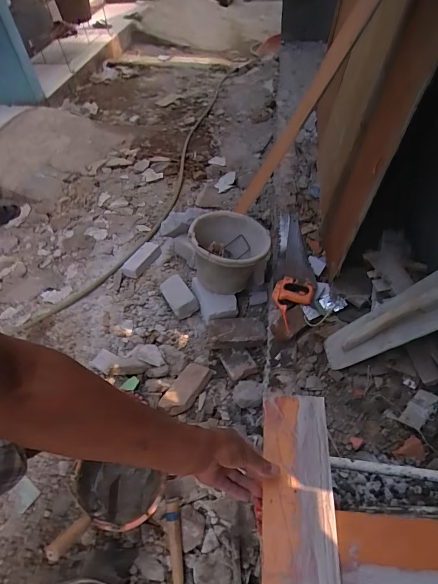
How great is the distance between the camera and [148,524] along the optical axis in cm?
101.7

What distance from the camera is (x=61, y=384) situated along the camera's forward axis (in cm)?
36.4

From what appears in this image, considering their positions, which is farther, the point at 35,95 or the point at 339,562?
the point at 35,95

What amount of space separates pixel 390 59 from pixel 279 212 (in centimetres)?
69.9

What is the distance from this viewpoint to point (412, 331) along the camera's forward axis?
1008 mm

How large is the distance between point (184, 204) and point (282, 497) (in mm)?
1533

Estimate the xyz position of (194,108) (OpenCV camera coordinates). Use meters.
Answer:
(-0.165, -1.226, 2.433)

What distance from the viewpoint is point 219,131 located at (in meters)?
2.32

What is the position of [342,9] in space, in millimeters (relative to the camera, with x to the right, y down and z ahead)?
(706, -1620, 2087)

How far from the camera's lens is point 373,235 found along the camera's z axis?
1.35 meters

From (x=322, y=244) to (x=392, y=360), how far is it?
560 mm

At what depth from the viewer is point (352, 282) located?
4.115 feet

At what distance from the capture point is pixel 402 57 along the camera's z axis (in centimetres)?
106.8

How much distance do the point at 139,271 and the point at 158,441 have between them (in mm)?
1185

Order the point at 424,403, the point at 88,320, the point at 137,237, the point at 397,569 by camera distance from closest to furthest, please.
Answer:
the point at 397,569 < the point at 424,403 < the point at 88,320 < the point at 137,237

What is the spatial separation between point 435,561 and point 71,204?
1917 millimetres

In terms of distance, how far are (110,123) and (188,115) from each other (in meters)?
0.52

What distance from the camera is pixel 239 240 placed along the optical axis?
143.5 cm

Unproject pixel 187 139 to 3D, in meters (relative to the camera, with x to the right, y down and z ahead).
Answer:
(-0.194, -0.927, 2.221)

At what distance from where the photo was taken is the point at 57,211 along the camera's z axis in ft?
6.23

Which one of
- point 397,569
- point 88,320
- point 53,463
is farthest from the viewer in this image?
point 88,320

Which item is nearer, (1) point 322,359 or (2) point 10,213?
(1) point 322,359

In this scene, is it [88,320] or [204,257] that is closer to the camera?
[204,257]
